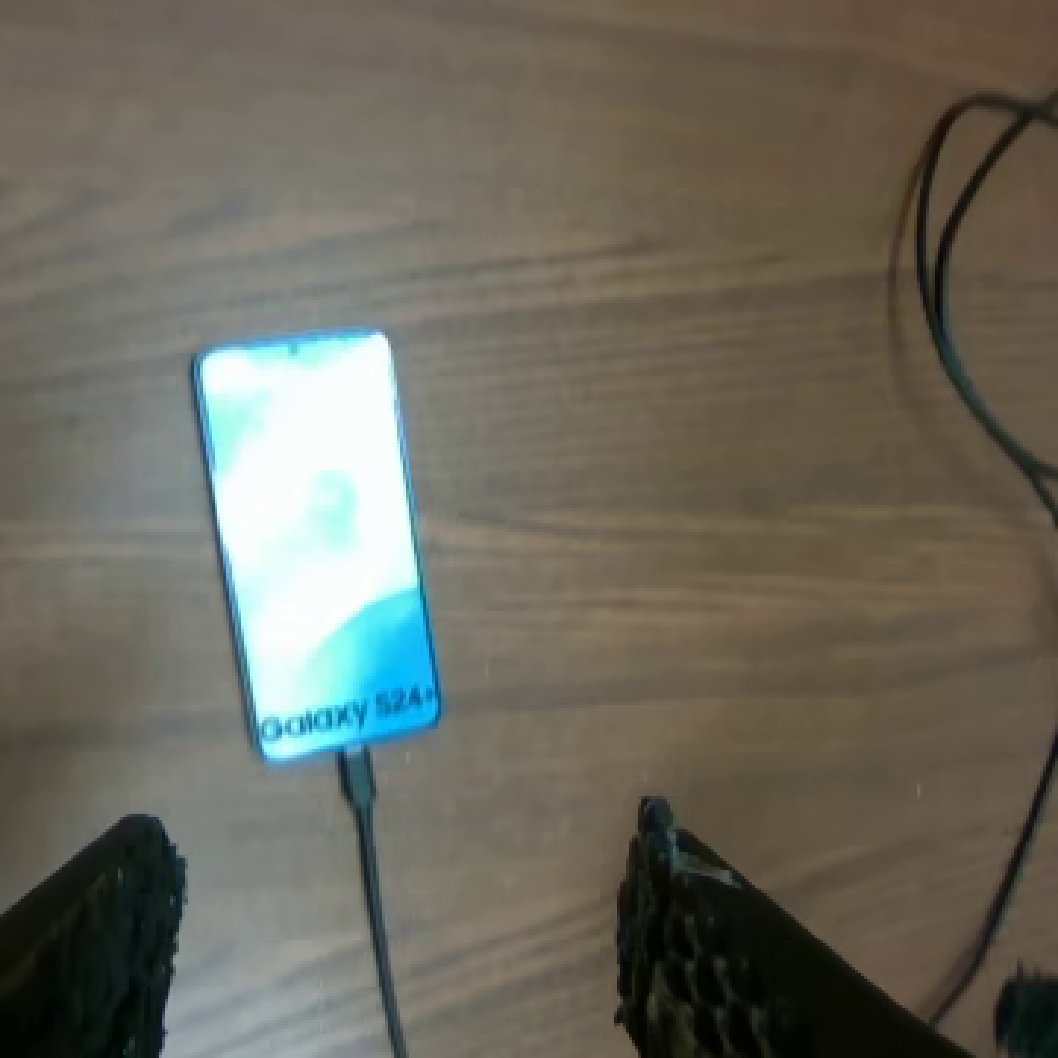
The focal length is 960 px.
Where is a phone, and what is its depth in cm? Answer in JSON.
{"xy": [298, 395], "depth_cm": 36.0}
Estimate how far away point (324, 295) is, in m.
0.373
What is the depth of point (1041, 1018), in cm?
25.4
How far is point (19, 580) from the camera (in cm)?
33.8
